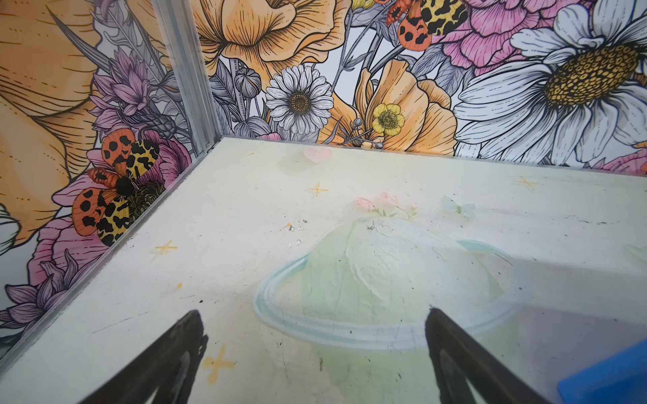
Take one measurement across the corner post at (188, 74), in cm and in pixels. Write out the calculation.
True size: about 5.2 cm
Endpoints: (176, 78), (206, 70)
Size in pixels = sqrt((206 - 176)^2 + (78 - 70)^2) = 31 px
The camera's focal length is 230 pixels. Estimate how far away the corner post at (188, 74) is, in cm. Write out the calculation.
Distance from the camera = focal length * true size / size in pixels = 230 * 5.2 / 31 = 38.6 cm
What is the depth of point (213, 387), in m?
0.163
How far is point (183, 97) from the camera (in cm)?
41.0
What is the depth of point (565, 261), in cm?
24.8
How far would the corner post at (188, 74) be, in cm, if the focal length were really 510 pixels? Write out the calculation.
Distance from the camera = focal length * true size / size in pixels = 510 * 5.2 / 31 = 85.5 cm
